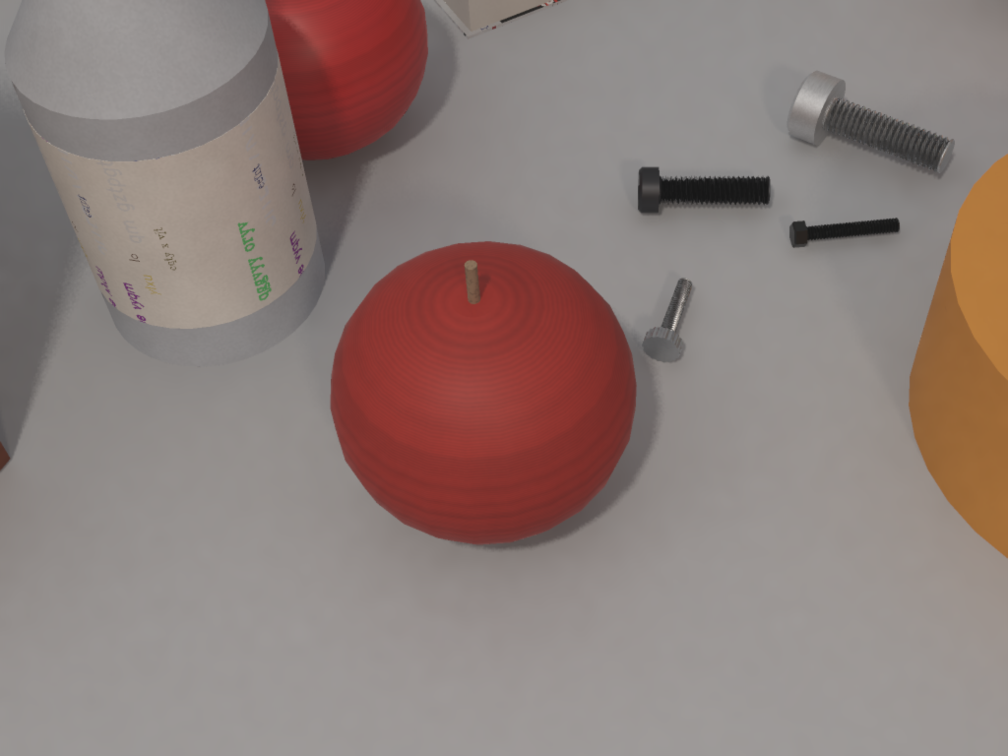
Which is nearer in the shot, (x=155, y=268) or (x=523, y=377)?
(x=523, y=377)

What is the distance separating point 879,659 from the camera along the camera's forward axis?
28.5cm

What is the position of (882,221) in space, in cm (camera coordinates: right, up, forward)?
(10.0, 4.1, 35.6)

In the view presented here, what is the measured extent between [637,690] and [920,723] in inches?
2.28

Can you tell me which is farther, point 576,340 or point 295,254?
point 295,254

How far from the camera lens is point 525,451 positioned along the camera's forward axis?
0.27 metres

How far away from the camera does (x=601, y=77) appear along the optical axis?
40.6 centimetres

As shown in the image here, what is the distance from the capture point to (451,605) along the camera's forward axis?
0.30 m

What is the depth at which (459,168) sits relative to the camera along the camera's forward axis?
384 millimetres

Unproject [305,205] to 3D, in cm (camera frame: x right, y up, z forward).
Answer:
(-4.9, 4.3, 33.6)

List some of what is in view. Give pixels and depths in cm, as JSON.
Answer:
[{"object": "bolt", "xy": [665, 335], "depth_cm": 33.0}]

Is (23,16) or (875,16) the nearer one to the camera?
(23,16)

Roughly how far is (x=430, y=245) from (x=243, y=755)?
14.7 centimetres

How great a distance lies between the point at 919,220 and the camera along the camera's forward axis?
0.36m

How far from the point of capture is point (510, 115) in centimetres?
39.7

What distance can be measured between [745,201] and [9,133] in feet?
0.71

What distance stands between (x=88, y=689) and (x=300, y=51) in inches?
6.42

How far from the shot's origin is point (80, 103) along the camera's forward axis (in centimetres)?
27.9
